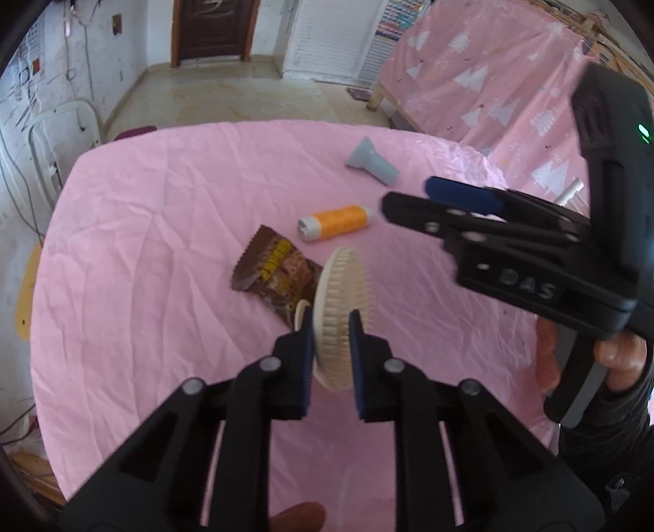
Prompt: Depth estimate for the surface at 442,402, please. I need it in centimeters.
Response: Approximately 6.4 cm.

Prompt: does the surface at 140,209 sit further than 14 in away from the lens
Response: No.

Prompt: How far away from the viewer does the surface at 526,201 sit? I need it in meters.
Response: Approximately 0.123 m.

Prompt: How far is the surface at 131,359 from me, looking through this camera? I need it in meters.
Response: Approximately 0.098 m.

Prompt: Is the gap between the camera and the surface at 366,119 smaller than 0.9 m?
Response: No.

